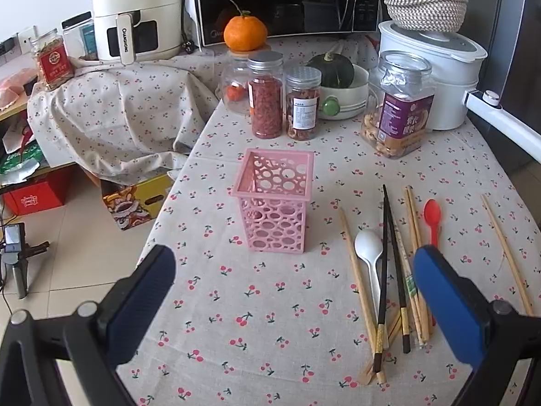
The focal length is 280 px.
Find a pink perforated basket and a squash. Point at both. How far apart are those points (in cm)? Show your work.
Pink perforated basket: pixel (273, 183), depth ≈ 34.7 cm
Squash: pixel (337, 69), depth ≈ 51.4 cm
Offset in the image plane ≈ 23.4 cm
Depth offset = 51.4 - 34.7 = 16.7 cm
Distance = √(offset in the image plane² + depth offset²) = √(23.4² + 16.7²) = 28.7 cm
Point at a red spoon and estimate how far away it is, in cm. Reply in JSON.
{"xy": [432, 212], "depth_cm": 36.4}
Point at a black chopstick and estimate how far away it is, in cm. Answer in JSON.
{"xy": [396, 252], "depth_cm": 31.7}
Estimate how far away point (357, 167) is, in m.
0.45
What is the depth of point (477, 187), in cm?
41.0
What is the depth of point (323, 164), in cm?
45.4
